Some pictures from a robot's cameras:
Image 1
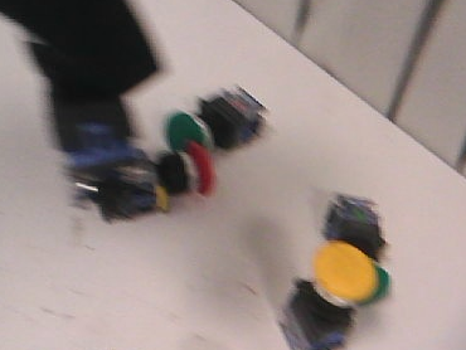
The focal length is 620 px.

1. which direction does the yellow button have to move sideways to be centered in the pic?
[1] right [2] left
[2]
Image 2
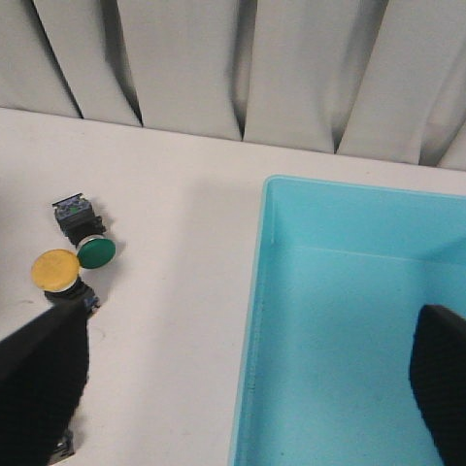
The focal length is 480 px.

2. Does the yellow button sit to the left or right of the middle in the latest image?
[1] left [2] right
[1]
